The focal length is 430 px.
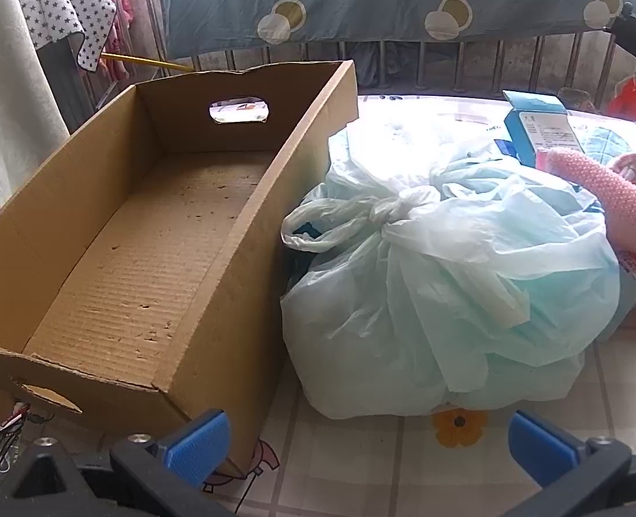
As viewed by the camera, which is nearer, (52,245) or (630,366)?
(630,366)

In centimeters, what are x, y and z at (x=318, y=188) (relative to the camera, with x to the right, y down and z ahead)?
(0.0, -4.4, 26.9)

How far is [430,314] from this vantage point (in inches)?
7.88

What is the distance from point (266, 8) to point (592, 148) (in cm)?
137.0

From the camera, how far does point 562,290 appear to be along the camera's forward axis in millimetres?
183

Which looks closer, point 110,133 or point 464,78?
point 110,133

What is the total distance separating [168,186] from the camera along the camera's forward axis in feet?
1.66

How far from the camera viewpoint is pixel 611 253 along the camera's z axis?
167 mm

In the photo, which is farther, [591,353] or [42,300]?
[42,300]

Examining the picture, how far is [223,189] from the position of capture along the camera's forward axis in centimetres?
48.0

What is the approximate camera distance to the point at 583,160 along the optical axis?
0.23 meters

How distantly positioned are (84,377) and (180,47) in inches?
67.33

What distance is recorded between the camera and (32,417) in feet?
0.95

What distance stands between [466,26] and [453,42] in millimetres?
122

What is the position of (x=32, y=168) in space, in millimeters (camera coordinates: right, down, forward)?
(-612, -209, 762)

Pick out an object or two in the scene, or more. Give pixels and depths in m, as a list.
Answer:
- empty cardboard box (147, 260): 0.417 m
- knotted pale-green plastic bag (453, 289): 0.198 m

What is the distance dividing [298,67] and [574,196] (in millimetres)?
333

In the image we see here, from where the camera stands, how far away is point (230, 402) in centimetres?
22.0
